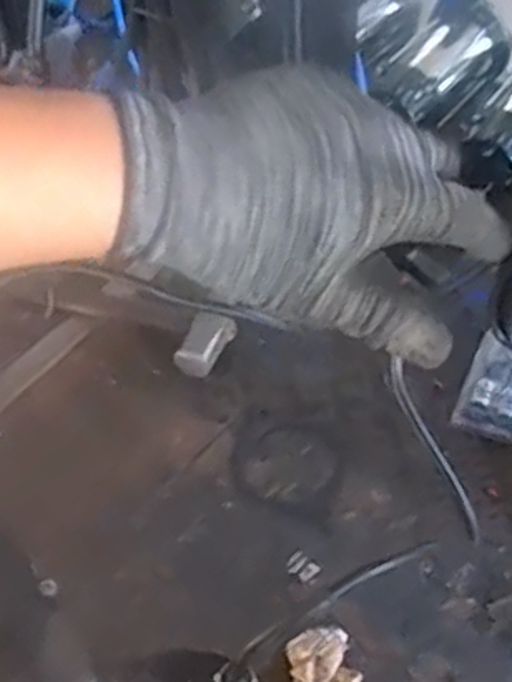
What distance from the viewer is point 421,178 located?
0.37 meters

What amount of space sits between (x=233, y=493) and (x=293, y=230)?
0.57m

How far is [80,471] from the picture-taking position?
904mm

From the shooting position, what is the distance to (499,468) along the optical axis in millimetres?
904

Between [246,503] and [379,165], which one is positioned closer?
[379,165]

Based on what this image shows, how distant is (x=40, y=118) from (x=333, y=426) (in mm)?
650

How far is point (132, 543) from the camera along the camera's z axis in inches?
33.42

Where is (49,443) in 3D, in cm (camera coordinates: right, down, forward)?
(-20.2, 10.3, 92.9)

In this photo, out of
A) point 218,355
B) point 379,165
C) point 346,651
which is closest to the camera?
point 379,165

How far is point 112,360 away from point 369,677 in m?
0.43

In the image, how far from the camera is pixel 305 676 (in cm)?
76.9

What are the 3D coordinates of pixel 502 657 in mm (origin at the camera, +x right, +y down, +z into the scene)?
(215, 277, 774)

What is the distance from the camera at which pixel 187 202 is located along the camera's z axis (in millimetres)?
352

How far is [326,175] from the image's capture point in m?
0.36

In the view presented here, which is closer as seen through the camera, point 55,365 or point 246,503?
point 246,503

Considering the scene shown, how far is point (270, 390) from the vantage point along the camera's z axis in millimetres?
981

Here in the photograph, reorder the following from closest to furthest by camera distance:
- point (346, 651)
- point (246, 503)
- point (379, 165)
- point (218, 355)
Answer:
point (379, 165) < point (346, 651) < point (246, 503) < point (218, 355)

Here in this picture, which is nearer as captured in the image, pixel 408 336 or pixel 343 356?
pixel 408 336

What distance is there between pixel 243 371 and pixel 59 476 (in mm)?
222

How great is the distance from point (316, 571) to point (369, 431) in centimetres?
17.3

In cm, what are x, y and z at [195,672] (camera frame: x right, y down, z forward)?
(-3.4, 18.9, 51.9)

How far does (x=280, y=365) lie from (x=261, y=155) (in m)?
0.65

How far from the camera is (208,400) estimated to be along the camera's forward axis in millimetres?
968
